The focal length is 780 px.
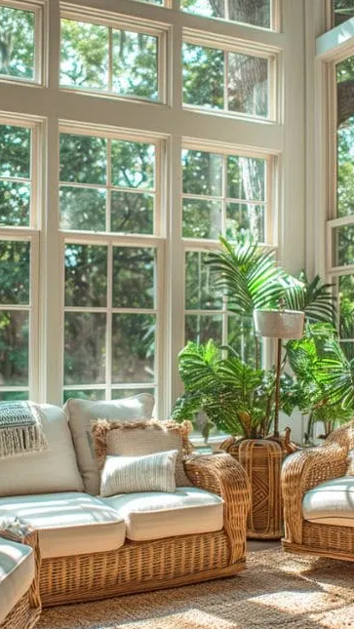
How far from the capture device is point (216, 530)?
4065 millimetres

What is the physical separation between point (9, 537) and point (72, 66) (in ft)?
10.9

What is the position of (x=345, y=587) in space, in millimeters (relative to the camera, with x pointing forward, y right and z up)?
(3915, 863, -1397)

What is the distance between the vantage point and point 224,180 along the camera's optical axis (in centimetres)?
587

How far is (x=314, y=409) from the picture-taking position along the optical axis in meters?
5.31

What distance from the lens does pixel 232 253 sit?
5.43 m

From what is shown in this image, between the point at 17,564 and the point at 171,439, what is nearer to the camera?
the point at 17,564

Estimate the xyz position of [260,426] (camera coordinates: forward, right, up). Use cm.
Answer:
(521, 57, -76)

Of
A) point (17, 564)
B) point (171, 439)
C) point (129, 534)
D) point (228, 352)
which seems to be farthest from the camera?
point (228, 352)

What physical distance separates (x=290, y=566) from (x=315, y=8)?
4254 mm

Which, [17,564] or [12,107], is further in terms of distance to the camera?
[12,107]

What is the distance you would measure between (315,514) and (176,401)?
1.51 m

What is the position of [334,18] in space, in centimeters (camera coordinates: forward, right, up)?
(606, 123, 230)

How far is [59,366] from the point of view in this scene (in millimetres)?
5147

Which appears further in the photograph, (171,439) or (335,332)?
(335,332)

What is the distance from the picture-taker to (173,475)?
4.23m

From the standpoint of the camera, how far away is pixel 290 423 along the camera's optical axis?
602cm

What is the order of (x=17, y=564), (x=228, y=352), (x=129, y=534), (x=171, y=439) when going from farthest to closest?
(x=228, y=352), (x=171, y=439), (x=129, y=534), (x=17, y=564)

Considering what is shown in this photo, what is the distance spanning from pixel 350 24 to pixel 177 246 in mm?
2086

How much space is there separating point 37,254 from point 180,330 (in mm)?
1136

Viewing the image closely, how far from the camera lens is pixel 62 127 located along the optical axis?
5.27 meters

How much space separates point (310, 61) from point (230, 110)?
812mm

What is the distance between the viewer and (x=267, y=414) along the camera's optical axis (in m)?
5.21
